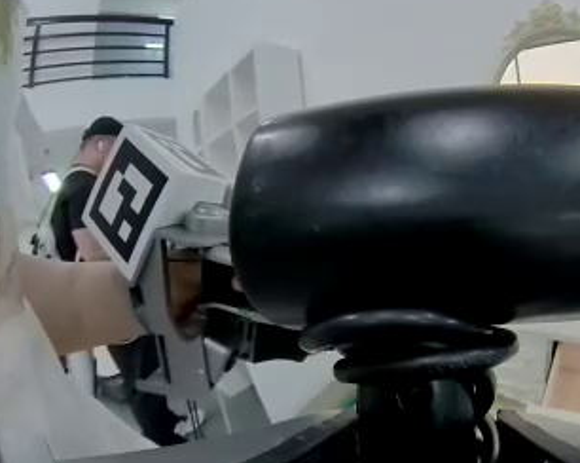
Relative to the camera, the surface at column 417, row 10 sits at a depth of 37.0 inches.
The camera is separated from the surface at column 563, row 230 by 1.9 inches.
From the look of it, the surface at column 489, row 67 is 28.4 inches from the camera.
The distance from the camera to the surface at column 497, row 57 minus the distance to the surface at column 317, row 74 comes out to -30.0 inches.
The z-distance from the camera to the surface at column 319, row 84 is 57.1 inches.
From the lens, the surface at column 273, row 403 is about 54.6 inches away.
